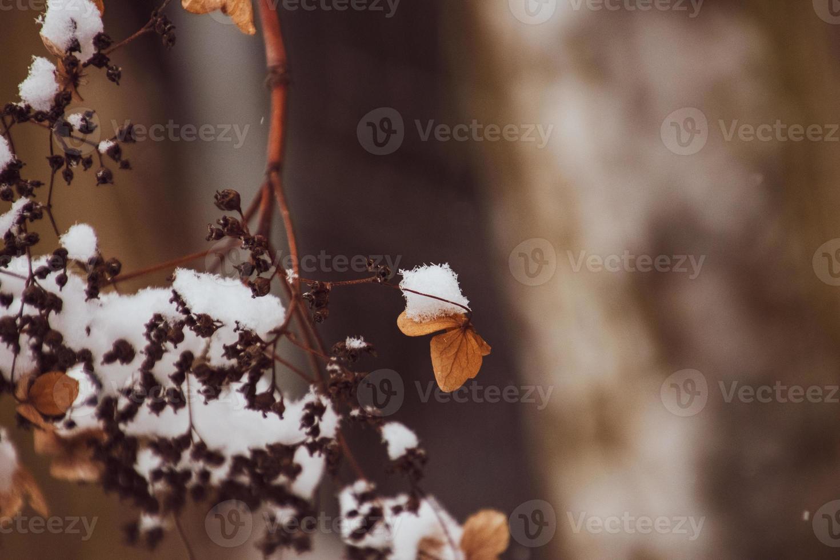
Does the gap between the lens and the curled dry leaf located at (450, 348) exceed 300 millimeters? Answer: No.
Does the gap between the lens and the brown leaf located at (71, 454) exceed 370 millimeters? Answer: No.
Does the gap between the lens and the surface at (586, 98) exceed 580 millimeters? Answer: No.
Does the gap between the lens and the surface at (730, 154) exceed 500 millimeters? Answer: No.
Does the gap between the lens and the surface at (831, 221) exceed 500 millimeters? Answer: No.
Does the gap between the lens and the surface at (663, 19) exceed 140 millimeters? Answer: Yes.
